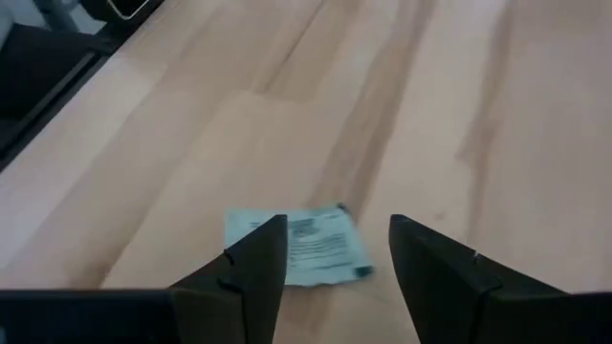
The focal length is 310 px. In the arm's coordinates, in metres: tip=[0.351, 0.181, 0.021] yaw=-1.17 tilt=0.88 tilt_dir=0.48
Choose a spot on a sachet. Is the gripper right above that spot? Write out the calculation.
Sachet: pixel (298, 247)
Going straight down, the gripper lands at: (339, 246)
Offset right in the image: about -0.017 m
Offset up in the image: about -0.001 m
Image right, in the arm's axes = (cos(yaw), sin(yaw)) = (cos(-1.17), sin(-1.17)) = (0.390, -0.921)
Image up, in the arm's axes = (-sin(yaw), cos(yaw)) = (0.921, 0.390)
Move = offset right * image right + offset up * image up = -0.017 * (0.390, -0.921) + (-0.001) * (0.921, 0.390) = (-0.008, 0.015) m
Target = tip + move = (0.351, 0.181) + (-0.008, 0.015) = (0.343, 0.196) m
Length of the move = sqrt((-0.008)^2 + 0.015^2) = 0.017 m
Lined up (within 0.02 m)? 0.017 < 0.02, so yes
